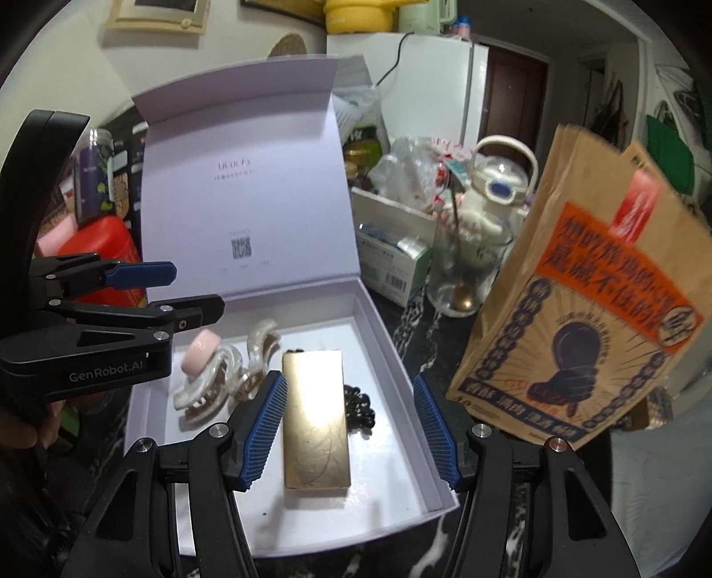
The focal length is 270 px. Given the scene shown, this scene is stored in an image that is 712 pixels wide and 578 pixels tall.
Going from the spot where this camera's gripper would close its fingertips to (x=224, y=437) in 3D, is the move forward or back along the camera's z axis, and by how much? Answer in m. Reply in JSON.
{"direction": "back", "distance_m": 0.058}

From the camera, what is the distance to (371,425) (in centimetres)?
20.2

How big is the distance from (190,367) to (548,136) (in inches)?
147.08

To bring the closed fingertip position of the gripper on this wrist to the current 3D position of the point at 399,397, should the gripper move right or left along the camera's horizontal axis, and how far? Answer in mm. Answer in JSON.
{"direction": "right", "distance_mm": 37}

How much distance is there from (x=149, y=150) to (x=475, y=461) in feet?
1.210

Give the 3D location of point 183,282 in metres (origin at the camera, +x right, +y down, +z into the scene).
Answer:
(-0.164, -0.021, 0.232)

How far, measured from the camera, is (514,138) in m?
2.538

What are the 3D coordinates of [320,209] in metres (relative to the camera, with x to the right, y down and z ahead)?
(-0.029, -0.092, 0.255)

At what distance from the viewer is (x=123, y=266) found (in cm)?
13.5

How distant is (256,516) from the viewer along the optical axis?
15.3 cm

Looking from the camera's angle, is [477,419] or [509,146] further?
[509,146]

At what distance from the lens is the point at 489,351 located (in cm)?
17.3

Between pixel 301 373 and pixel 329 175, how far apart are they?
0.626ft

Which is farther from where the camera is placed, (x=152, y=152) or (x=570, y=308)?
(x=152, y=152)

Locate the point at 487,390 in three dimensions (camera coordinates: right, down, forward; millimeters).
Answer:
(110, 70, 194)

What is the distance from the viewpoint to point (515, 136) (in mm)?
2519

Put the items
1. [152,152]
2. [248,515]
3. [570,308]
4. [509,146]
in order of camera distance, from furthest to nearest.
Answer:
1. [509,146]
2. [152,152]
3. [248,515]
4. [570,308]

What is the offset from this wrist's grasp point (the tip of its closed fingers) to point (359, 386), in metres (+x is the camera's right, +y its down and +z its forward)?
(0.007, 0.039, 0.113)

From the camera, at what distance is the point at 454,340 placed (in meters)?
0.289

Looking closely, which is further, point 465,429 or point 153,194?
point 153,194

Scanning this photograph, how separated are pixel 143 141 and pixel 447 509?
0.451 meters

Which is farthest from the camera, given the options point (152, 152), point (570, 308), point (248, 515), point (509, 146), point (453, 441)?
point (509, 146)

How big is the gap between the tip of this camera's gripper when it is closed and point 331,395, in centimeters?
6.0

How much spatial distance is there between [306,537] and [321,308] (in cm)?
21.7

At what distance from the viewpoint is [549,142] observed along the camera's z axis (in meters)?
2.161

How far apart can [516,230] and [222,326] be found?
366 mm

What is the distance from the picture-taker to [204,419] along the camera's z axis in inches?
8.20
